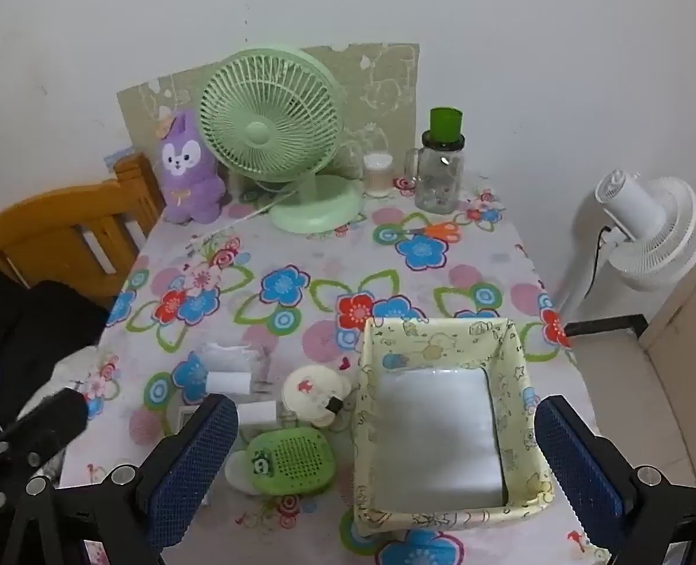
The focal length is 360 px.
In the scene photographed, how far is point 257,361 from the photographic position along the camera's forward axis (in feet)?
1.37

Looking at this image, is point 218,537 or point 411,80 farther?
point 411,80

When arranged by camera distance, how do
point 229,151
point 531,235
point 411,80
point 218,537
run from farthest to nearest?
point 531,235
point 411,80
point 229,151
point 218,537

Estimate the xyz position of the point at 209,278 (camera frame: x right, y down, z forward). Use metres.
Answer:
(-0.231, -0.008, 0.568)

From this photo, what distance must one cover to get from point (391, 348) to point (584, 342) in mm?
1234

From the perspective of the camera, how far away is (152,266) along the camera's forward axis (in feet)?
1.99

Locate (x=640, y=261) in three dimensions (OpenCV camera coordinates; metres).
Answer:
(0.622, -0.053, 0.584)

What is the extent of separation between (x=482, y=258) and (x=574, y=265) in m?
0.60

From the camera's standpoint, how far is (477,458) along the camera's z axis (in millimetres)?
328

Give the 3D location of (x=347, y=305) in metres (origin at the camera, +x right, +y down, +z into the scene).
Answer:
(-0.001, 0.031, 0.503)

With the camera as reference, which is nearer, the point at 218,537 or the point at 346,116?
the point at 218,537

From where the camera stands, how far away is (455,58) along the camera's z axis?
21.65 inches

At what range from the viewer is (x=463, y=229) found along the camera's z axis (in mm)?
599

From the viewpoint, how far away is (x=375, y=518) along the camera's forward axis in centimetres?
22.7

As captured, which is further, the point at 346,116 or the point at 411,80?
the point at 346,116

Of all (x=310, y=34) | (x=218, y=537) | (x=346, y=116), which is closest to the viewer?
(x=218, y=537)

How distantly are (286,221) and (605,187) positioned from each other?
666 mm

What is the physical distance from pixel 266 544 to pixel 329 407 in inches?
6.89

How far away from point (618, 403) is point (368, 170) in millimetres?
1221

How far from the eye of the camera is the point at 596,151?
2.172ft

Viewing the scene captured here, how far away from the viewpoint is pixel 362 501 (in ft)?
0.78

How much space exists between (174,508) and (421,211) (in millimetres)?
631

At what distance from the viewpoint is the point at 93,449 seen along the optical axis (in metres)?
0.36
